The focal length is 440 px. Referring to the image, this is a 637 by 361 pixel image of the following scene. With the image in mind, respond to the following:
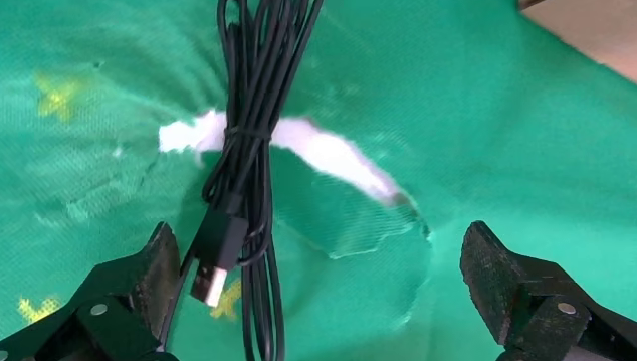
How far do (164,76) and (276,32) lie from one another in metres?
0.039

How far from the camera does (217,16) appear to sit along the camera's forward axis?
5.70 inches

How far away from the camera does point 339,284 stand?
0.529 ft

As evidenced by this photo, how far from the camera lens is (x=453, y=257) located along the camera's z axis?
0.180 meters

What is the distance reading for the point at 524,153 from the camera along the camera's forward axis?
0.196 metres

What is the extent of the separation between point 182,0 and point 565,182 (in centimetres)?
17.8

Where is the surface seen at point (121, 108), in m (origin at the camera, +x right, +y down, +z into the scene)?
(-0.061, -0.022, 0.133)

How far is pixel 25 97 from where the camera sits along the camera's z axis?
124mm

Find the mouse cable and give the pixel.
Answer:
(253,142)

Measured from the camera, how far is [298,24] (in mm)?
152

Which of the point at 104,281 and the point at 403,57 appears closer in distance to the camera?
the point at 104,281

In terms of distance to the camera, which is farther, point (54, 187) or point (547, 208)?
point (547, 208)

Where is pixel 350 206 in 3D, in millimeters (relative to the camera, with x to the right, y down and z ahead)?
(11, 10, 161)

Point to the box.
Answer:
(635, 21)

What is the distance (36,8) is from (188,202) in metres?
0.073

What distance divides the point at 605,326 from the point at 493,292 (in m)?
0.032

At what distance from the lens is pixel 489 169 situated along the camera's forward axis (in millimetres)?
188

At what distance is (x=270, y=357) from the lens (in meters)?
0.148

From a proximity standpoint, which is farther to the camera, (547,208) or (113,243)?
(547,208)
